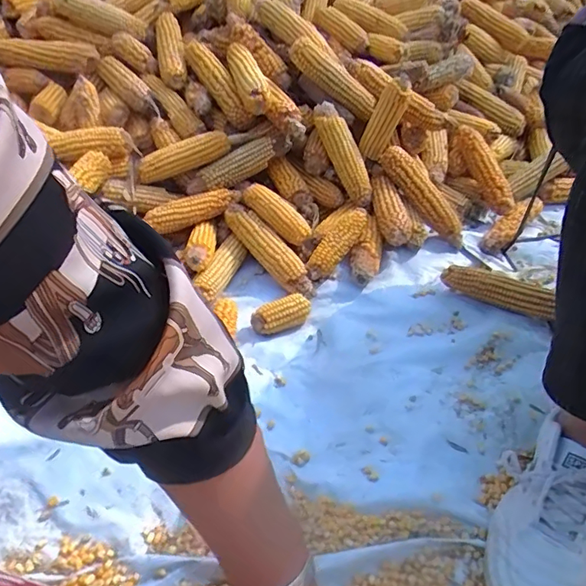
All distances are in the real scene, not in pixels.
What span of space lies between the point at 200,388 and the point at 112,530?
0.373 meters

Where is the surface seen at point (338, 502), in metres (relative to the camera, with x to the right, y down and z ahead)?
(0.050, 0.232, 0.549)

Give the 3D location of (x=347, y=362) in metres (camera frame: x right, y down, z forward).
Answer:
(0.076, 0.097, 0.694)

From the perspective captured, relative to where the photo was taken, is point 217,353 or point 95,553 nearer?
point 217,353

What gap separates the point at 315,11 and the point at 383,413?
0.757 meters

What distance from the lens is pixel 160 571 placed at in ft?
1.651

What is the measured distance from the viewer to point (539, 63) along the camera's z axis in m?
1.254

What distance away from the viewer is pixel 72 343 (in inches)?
9.43

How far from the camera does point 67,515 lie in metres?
0.563

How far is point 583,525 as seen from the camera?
426 mm

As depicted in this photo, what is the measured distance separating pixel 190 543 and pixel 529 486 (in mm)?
345

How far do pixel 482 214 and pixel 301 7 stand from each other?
1.656 feet

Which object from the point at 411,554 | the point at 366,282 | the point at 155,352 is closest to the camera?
the point at 155,352

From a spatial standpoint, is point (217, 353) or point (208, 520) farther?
point (208, 520)

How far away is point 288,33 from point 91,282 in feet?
2.540

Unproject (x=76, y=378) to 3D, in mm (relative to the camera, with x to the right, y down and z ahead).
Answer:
(-119, 47, 272)

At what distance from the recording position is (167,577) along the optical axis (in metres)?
0.499

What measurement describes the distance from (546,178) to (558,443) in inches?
27.09

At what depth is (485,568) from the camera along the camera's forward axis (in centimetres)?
45.0

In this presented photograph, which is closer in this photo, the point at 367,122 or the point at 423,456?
the point at 423,456

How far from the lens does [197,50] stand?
2.805 feet

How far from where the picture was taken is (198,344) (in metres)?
0.273

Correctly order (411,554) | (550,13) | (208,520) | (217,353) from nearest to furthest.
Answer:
(217,353)
(208,520)
(411,554)
(550,13)
